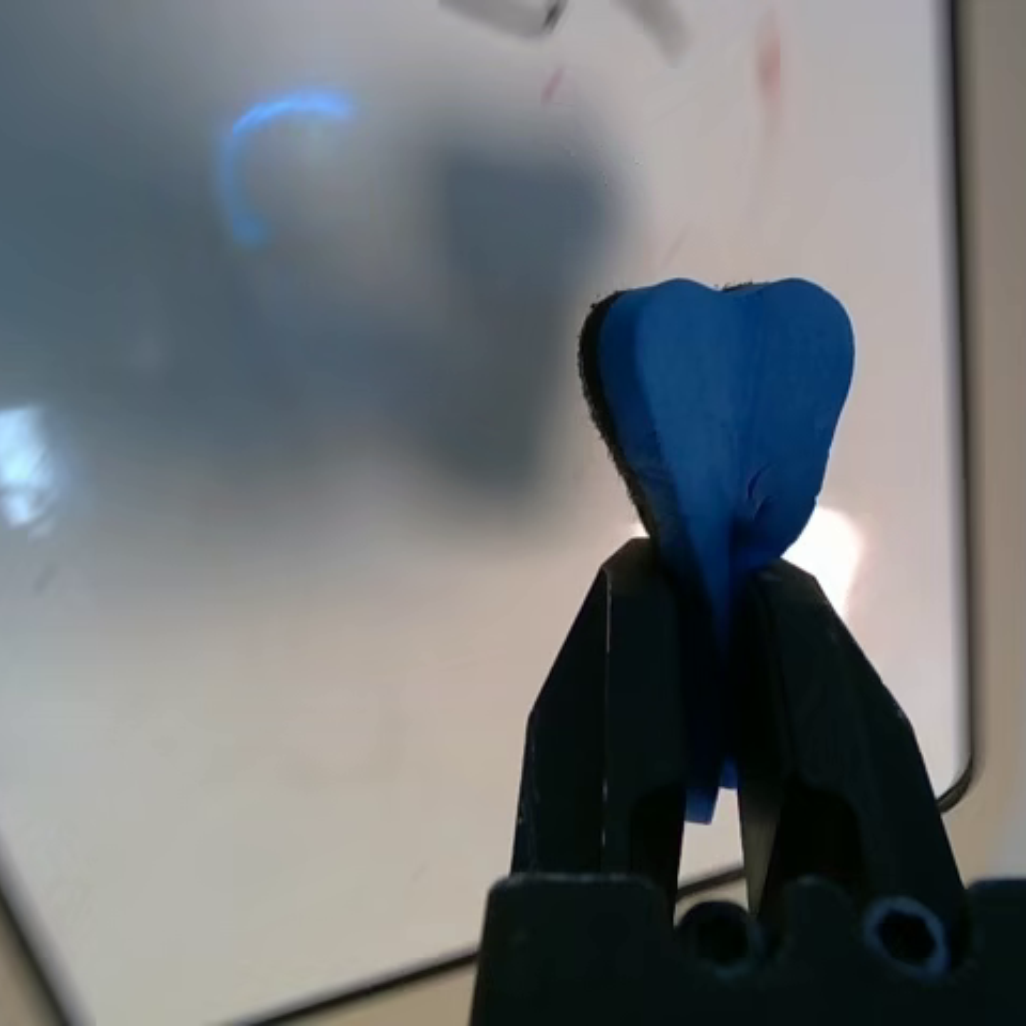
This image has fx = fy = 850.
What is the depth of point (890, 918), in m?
0.06
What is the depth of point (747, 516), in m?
0.11
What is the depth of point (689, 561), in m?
0.11
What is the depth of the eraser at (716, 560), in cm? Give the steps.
Actual span ≈ 6.3 cm
Opposite edges: (716, 289), (716, 787)
Span in pixels = 787 - 289 = 498 px
Distance from the camera = focal length · actual span / span in pixels = 850 · 6.3 / 498 = 10.8 cm
